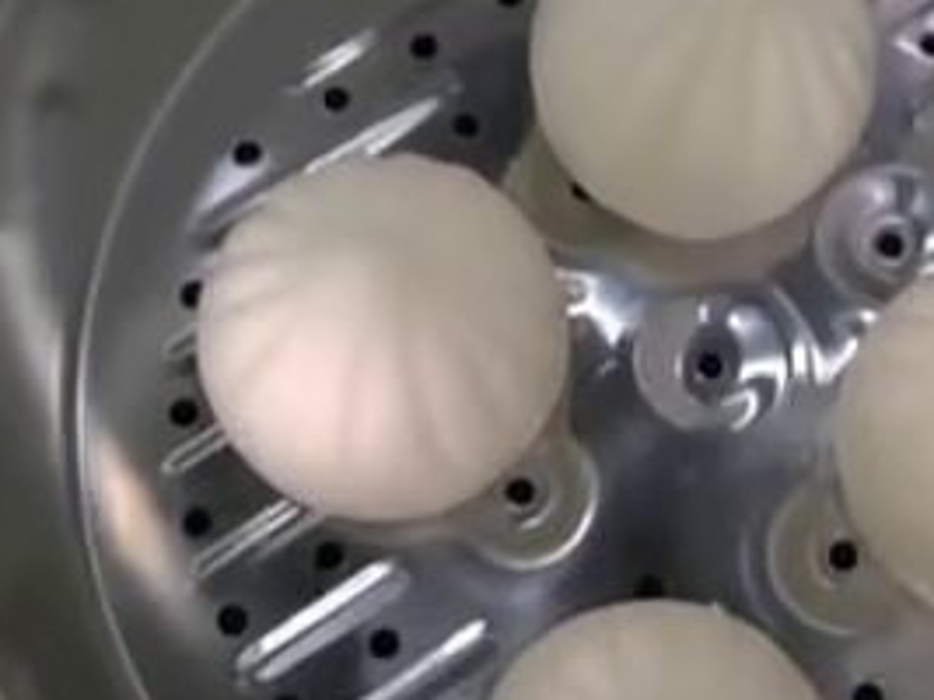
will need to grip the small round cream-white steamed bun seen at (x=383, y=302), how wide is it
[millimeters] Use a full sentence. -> A grasp on the small round cream-white steamed bun seen at (x=383, y=302) requires a jaw opening of about 73 mm.
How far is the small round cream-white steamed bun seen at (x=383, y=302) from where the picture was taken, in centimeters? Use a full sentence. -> Measured from the camera, the small round cream-white steamed bun seen at (x=383, y=302) is 21.5 cm away.
